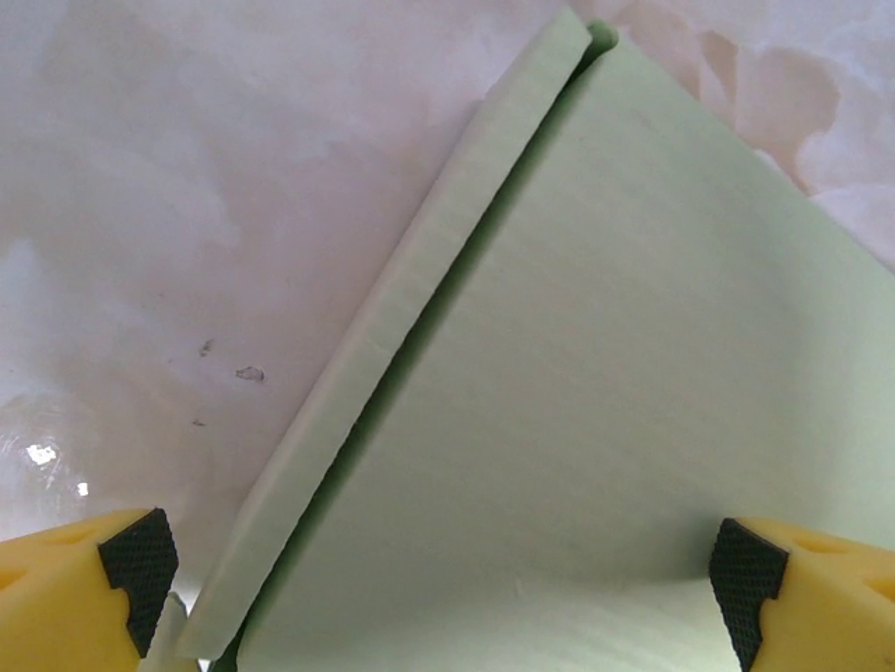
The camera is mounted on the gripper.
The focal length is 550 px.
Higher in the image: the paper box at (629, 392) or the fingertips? The paper box at (629, 392)
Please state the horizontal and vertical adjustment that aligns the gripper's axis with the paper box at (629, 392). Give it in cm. Right by 3.1 centimetres / up by 2.5 centimetres
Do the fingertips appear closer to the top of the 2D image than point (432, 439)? No
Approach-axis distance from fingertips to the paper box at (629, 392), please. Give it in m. 0.008 metres
